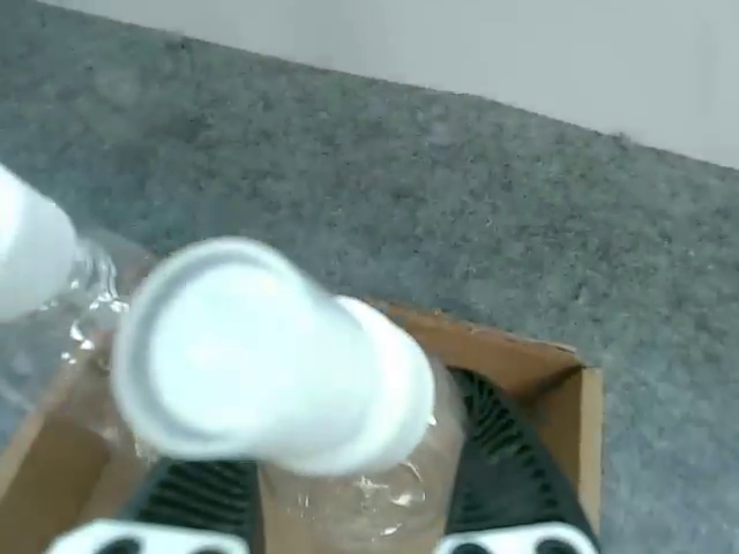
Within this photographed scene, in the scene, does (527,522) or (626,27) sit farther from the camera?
(626,27)

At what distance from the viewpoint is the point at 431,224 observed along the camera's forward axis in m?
0.23

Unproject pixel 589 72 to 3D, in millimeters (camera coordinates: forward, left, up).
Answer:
(237, -93, 93)

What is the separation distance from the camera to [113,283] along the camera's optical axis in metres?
0.10

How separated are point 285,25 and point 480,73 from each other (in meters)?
0.10

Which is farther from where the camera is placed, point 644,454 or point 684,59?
point 684,59

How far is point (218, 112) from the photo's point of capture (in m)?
0.26

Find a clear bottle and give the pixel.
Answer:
[358, 496]

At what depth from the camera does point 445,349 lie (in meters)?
0.17

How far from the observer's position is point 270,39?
0.27 m

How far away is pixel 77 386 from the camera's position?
0.352ft

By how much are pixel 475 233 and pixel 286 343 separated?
0.591ft

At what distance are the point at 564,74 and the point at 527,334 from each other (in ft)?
0.41

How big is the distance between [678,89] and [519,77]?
69 millimetres

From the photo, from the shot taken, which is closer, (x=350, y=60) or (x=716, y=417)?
(x=716, y=417)

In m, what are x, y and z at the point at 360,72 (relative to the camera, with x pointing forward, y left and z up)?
(0.274, 0.012, 0.108)

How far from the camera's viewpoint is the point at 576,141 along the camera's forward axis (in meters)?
0.26

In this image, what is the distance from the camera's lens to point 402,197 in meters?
0.24
